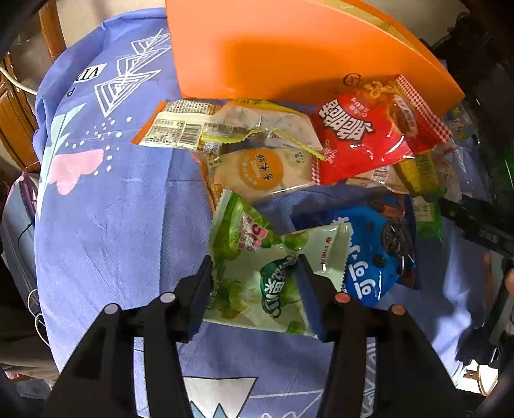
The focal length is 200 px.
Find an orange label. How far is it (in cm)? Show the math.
Position in the image: (261, 170)
Opposite edges: (238, 169), (282, 169)
Size in the image = 282 − 238 = 44 px
Real size ≈ 3.1 cm
Distance from the camera = focal length × real size / size in the image = 200 × 3.1 / 44 = 14.1 cm
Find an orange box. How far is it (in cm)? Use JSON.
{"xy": [298, 51], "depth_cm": 11.6}
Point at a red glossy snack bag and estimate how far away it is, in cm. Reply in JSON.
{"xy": [375, 125], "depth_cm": 11.0}
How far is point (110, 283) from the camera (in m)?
0.12
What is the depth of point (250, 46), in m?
0.11
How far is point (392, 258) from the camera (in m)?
0.12
